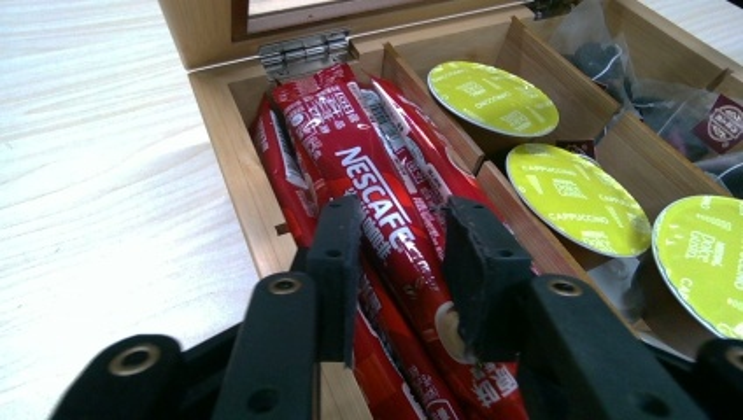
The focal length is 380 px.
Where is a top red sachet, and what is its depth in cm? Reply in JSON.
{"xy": [386, 202], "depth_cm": 10.5}
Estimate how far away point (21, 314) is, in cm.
15.8
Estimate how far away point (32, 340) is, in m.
0.153
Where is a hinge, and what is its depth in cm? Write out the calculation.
Position in the image: (302, 53)
Edges: (263, 66), (351, 41)
Span in pixels = sqrt((351 - 263)**2 + (66 - 41)**2) = 91 px
Real span ~ 3.8 cm
Depth = focal length * real span / span in pixels = 380 * 3.8 / 91 = 15.9 cm
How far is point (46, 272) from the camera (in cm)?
16.9
